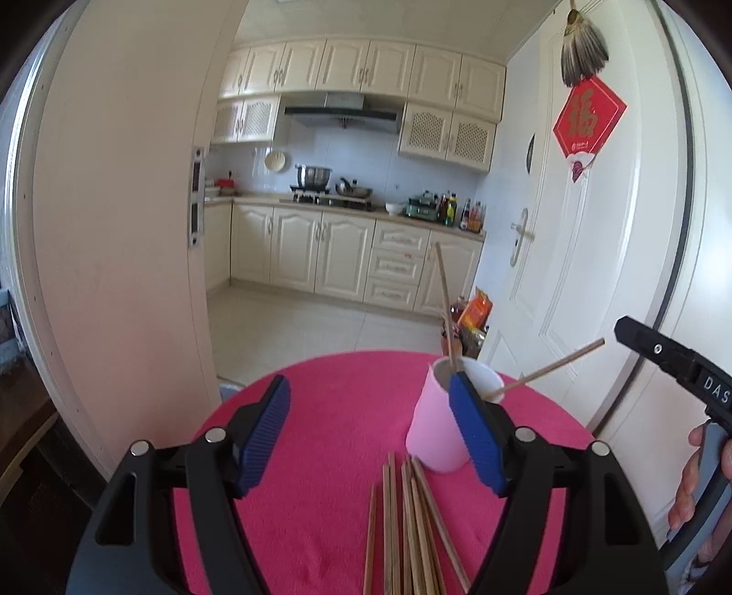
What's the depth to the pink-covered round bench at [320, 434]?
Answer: 30.0 centimeters.
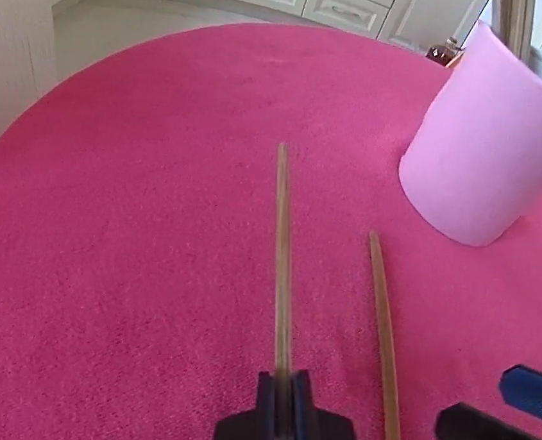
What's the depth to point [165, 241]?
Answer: 17.3 centimeters.
